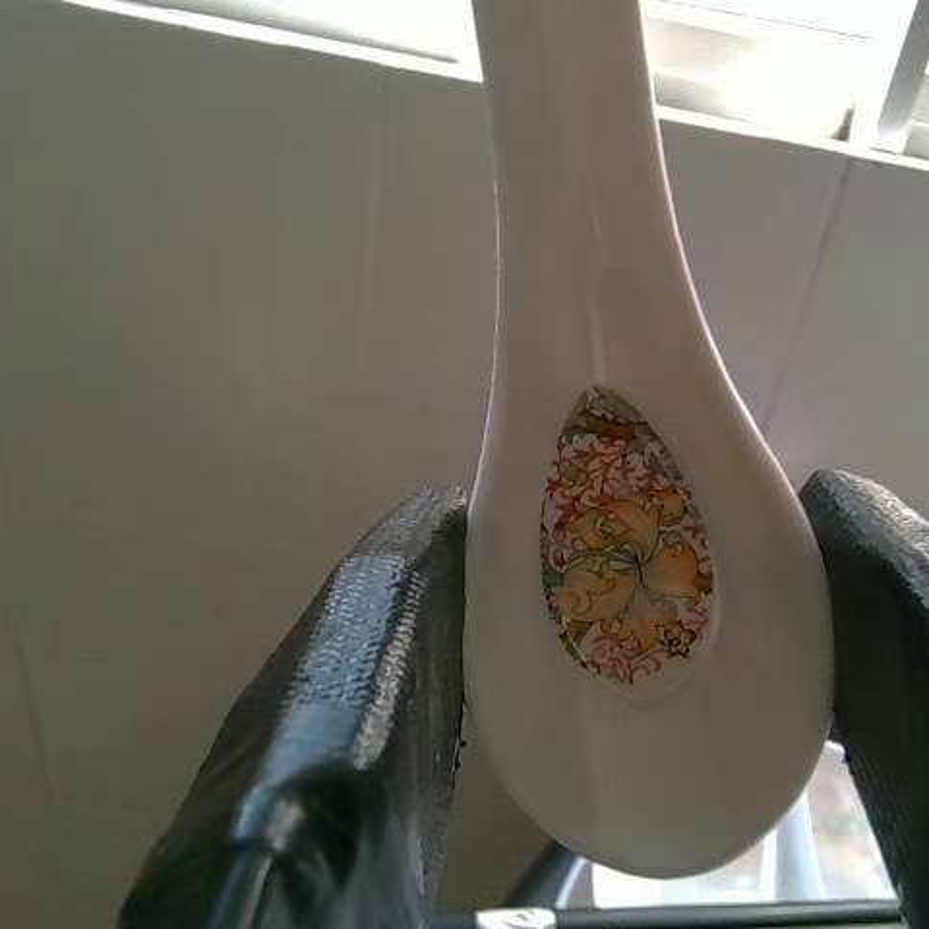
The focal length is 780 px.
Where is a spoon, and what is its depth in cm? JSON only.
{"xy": [620, 562], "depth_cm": 9.1}
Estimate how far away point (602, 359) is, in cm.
8.7
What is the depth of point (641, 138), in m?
0.082
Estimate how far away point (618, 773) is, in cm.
9.3
